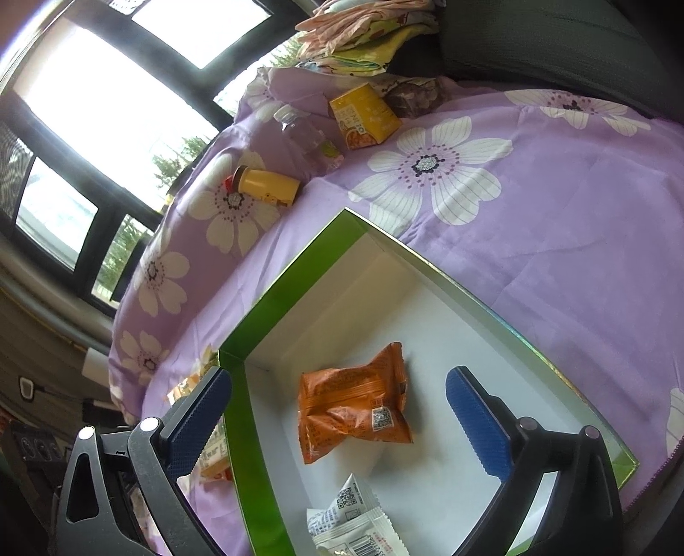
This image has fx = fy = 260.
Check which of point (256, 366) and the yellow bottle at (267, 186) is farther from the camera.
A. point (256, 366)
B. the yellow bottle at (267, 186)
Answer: B.
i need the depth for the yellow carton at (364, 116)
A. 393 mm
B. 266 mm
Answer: A.
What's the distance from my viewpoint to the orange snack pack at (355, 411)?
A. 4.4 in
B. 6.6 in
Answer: B.
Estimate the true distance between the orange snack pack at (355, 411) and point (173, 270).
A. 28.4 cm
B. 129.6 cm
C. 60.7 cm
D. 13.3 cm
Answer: C.
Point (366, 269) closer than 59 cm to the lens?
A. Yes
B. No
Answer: A.
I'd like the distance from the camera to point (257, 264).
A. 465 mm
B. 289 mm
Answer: A.
